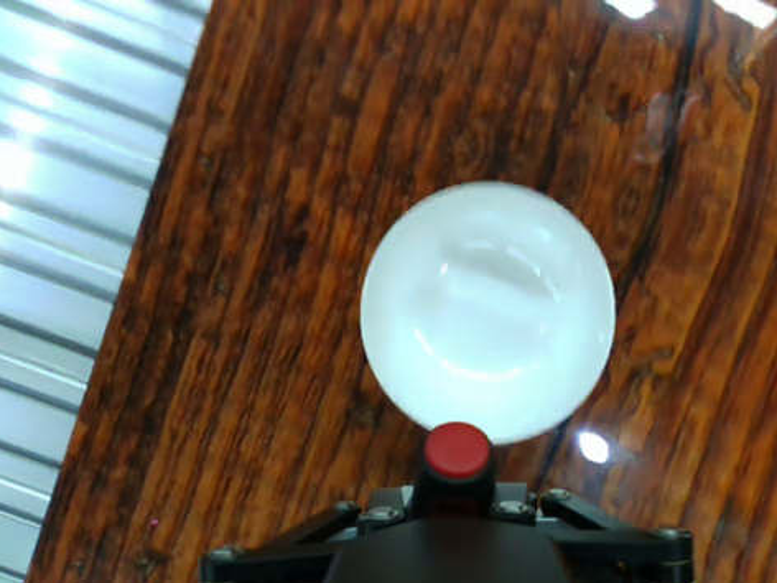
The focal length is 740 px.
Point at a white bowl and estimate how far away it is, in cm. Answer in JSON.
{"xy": [489, 303], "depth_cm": 51.3}
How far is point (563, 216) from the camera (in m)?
0.456
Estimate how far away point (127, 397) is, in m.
0.512
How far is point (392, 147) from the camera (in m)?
0.520
